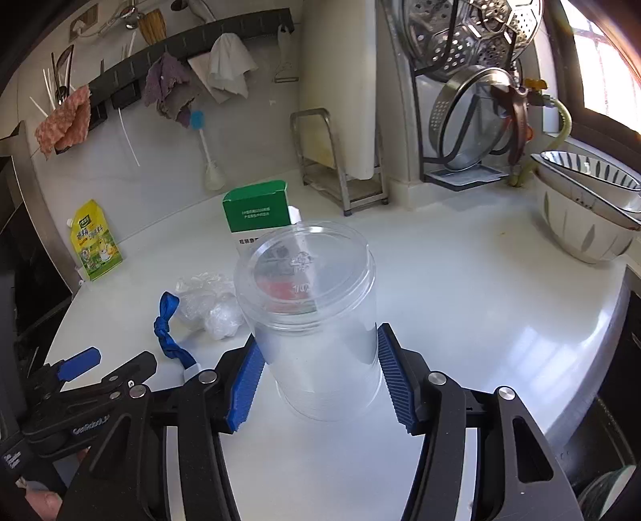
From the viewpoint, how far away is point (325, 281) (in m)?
0.08

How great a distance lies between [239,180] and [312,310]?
1.652 ft

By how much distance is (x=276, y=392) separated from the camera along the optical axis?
173mm

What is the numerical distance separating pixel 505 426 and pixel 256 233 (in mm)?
177

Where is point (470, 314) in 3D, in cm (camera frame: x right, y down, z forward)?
(13.4, 3.7, 19.3)

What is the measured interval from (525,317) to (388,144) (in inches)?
11.87

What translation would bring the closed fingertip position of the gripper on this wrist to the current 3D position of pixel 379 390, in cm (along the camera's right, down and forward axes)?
(4.1, 4.7, 3.1)

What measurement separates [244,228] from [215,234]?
29.4 cm

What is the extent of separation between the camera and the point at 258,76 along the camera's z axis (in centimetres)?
36.0

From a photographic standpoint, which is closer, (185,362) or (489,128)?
(185,362)

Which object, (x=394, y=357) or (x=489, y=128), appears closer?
(x=394, y=357)

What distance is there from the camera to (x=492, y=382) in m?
0.14

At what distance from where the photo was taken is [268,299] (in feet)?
0.27

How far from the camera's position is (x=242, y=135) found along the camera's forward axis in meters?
0.44

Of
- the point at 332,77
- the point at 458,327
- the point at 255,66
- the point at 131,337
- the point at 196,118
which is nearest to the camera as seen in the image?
the point at 458,327

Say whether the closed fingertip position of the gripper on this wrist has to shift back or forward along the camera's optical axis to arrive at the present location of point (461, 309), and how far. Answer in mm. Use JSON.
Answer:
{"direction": "forward", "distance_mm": 70}

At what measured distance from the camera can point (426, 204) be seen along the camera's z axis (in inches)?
14.08

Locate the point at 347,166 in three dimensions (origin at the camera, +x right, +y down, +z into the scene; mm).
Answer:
(36, -147, 315)

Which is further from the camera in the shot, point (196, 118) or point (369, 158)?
point (196, 118)

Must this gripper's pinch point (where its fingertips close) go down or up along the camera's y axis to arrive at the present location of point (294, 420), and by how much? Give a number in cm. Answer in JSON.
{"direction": "down", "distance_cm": 6.8}

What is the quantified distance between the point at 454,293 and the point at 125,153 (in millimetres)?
635

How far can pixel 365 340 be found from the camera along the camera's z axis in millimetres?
100

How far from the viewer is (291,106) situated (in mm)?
431

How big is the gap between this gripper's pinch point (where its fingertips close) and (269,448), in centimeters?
9.3

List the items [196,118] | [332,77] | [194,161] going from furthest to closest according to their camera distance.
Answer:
[194,161]
[196,118]
[332,77]

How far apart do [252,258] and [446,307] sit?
0.18m

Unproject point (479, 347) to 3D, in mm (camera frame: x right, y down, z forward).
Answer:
(129, 60, 165)
